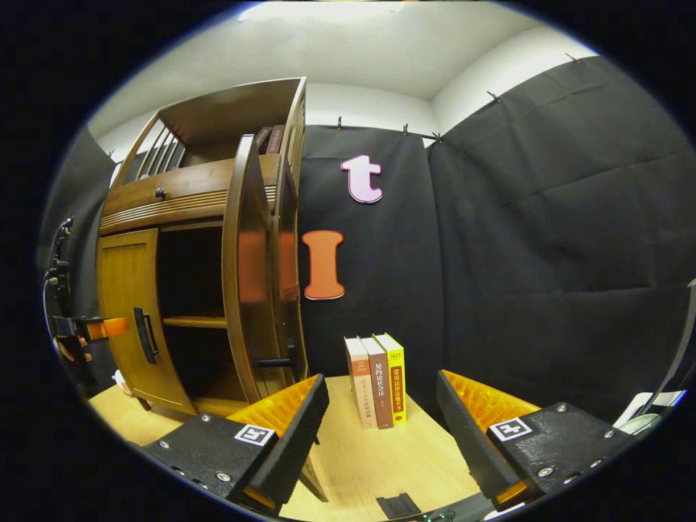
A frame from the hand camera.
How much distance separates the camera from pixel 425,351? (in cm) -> around 96.8 cm
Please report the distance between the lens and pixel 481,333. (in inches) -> around 30.7 in
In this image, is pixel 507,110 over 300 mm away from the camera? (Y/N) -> Y
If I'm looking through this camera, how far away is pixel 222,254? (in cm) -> around 14.0 cm
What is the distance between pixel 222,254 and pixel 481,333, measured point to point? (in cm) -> around 95.1 cm
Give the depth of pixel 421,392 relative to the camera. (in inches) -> around 36.7 in
